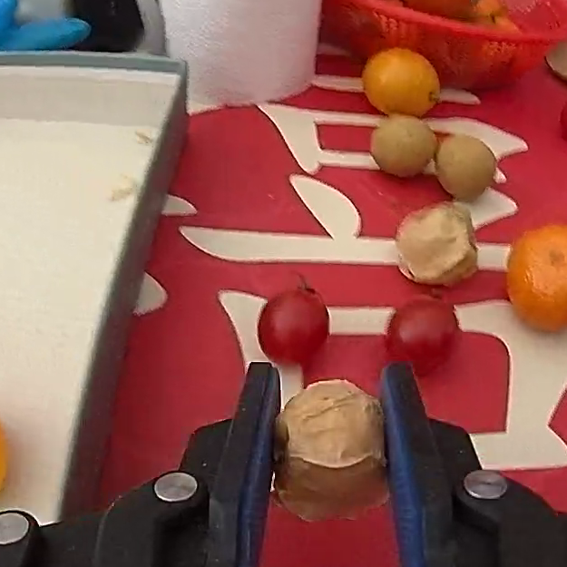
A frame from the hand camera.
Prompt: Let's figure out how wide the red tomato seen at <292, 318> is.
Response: ~2.2 cm.

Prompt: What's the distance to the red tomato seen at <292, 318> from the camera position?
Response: ~16.0 cm.

